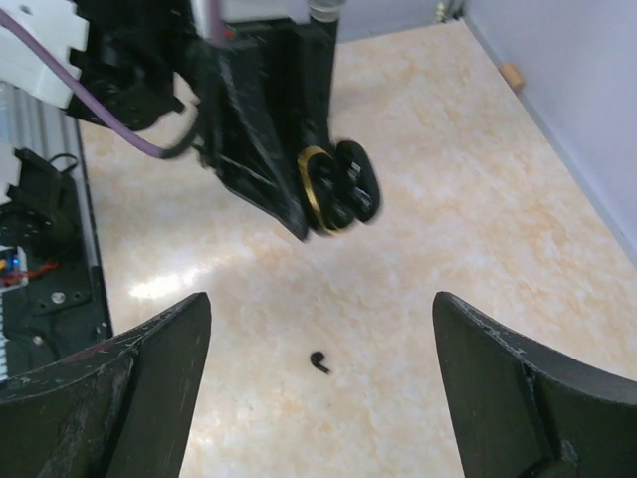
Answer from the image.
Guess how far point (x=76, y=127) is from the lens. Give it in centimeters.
66.5 centimeters
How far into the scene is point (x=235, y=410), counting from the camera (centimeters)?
50.1 centimeters
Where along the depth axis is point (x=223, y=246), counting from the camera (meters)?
0.591 meters
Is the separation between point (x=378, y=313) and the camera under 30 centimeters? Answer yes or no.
no
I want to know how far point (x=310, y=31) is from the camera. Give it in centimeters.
26.1 centimeters
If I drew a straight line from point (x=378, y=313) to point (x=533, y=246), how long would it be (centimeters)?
25.4 centimeters
